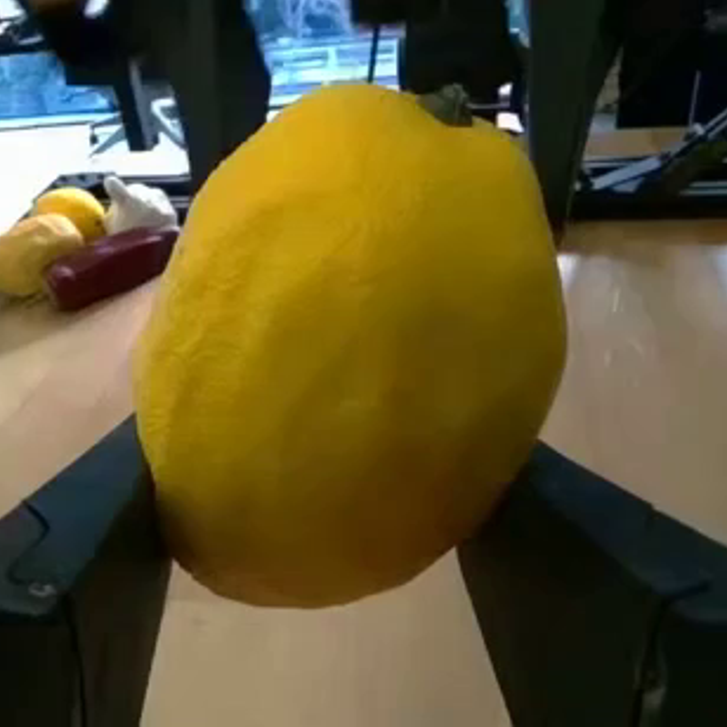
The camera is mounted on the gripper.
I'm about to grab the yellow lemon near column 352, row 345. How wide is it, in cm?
The yellow lemon near column 352, row 345: about 4.3 centimeters.
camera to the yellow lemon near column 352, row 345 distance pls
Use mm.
73 millimeters or so.
